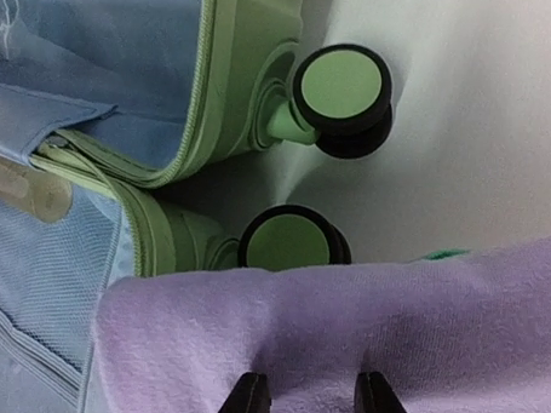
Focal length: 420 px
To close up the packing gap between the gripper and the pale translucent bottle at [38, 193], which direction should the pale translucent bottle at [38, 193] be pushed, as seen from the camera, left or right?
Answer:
right
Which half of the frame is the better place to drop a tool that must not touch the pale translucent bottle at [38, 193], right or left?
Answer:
right
